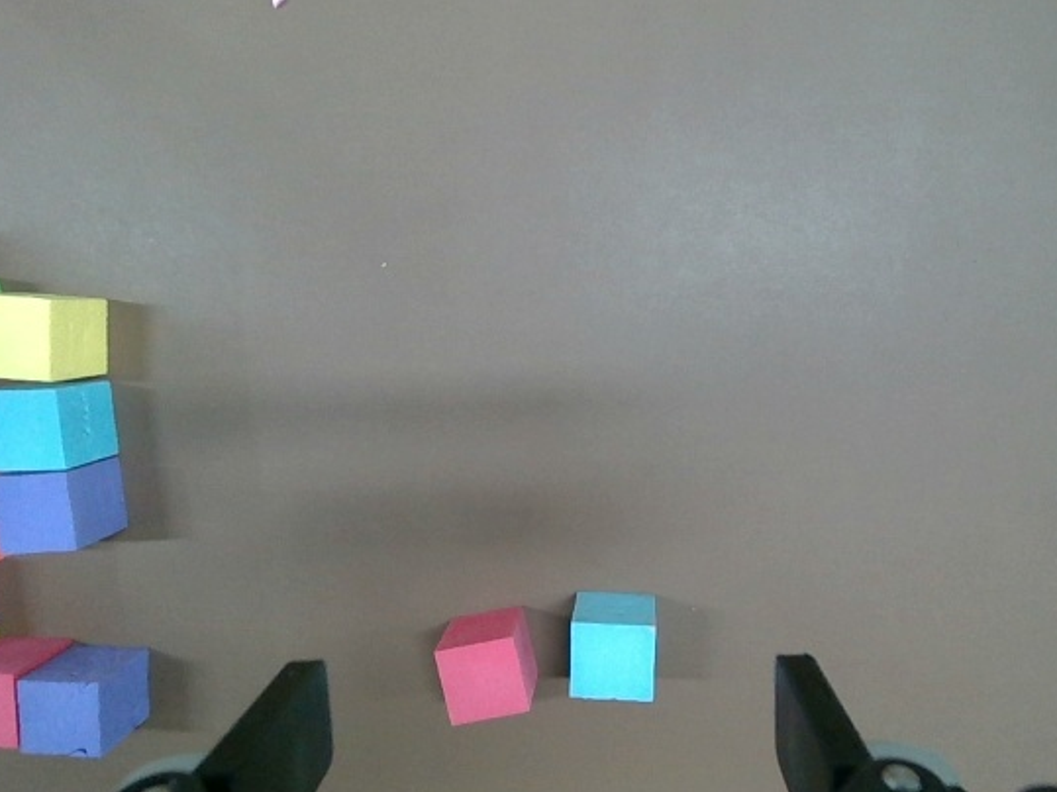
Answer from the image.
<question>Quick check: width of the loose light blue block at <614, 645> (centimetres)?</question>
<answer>6.4 cm</answer>
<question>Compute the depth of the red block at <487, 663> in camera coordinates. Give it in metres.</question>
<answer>0.549 m</answer>
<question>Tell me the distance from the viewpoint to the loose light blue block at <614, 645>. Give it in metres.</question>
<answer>0.546 m</answer>
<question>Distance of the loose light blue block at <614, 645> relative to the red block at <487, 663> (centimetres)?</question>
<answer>9.3 cm</answer>
